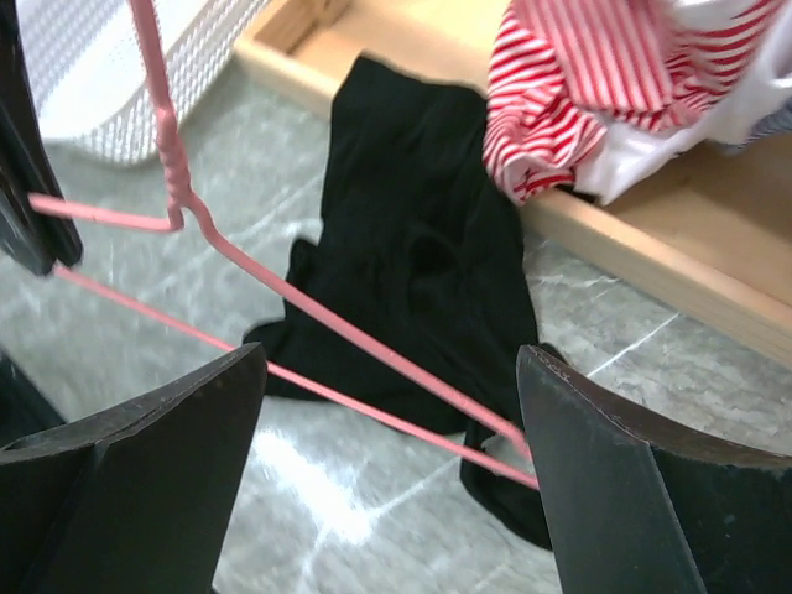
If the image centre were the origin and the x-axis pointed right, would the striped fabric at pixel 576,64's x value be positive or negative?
positive

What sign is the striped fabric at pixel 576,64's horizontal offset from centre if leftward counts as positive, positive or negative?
negative

